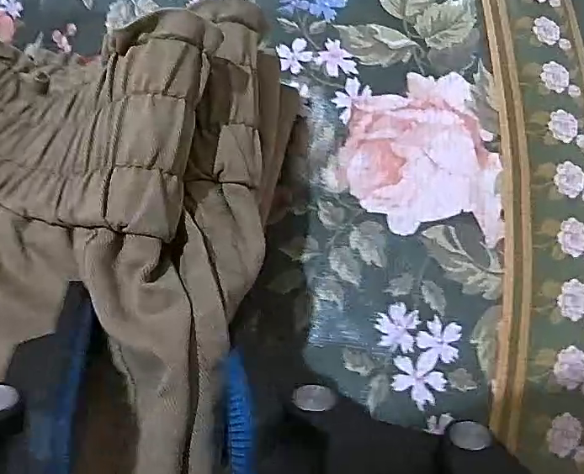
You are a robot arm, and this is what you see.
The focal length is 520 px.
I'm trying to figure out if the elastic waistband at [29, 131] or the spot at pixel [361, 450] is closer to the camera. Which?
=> The spot at pixel [361, 450].
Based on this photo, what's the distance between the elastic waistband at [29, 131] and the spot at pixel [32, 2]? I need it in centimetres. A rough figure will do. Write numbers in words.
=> Ten centimetres.
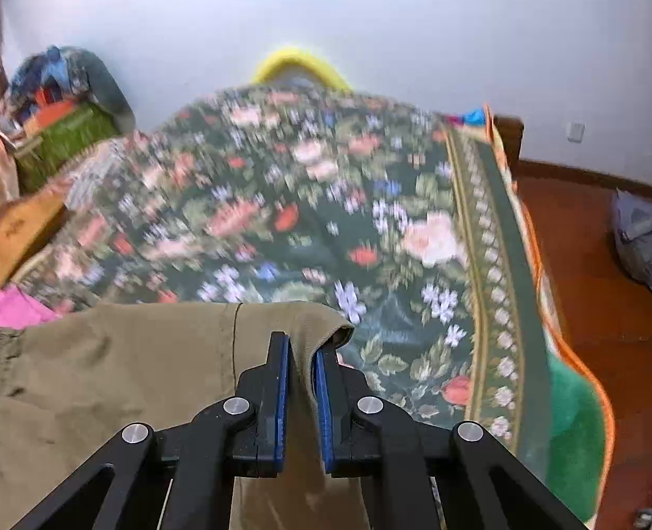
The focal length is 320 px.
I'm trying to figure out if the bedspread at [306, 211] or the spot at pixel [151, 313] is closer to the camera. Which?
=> The spot at pixel [151, 313].
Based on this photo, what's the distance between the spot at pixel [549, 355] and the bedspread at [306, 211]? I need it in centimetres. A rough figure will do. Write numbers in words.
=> Twenty-five centimetres.
